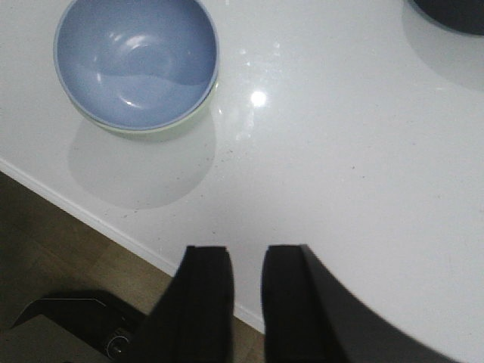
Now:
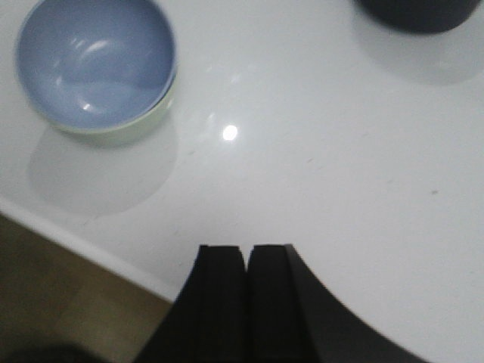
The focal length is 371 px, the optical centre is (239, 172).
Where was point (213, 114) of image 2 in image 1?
[254, 112]
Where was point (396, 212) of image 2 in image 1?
[439, 233]
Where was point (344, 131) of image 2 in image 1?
[392, 140]
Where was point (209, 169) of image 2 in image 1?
[246, 172]
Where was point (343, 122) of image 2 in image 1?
[392, 129]
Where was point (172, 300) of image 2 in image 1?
hidden
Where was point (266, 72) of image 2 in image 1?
[313, 68]
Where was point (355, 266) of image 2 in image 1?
[391, 288]
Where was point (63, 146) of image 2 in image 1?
[102, 136]
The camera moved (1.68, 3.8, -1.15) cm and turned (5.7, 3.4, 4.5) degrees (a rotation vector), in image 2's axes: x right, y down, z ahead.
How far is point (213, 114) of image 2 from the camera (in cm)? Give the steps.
In image 1: (254, 112)
Lens distortion: small
Corrected for the turn = (254, 112) rotated by (-5.7, -3.4, -4.5) degrees = (229, 149)
Shift in y = 149 − 114 = 35 px
Pixels from centre = 149 − 172 = -23 px
Depth = (focal length × move down − pixels from centre × move ahead) / shift = (371 × 3.8 − (-23) × (-1.15)) / 35 = (1409.8 − 26.45) / 35 = 1383.35 / 35 = 39.5 cm
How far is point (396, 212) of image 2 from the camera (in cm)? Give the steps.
In image 1: (439, 233)
Lens distortion: small
Corrected for the turn = (439, 233) rotated by (-5.7, -3.4, -4.5) degrees = (420, 254)
Shift in y = 254 − 212 = 42 px
Pixels from centre = 254 − 172 = 82 px
Depth = (focal length × move down − pixels from centre × move ahead) / shift = (371 × 3.8 − 82 × (-1.15)) / 42 = (1409.8 − (-94.3)) / 42 = 1504.1 / 42 = 35.8 cm
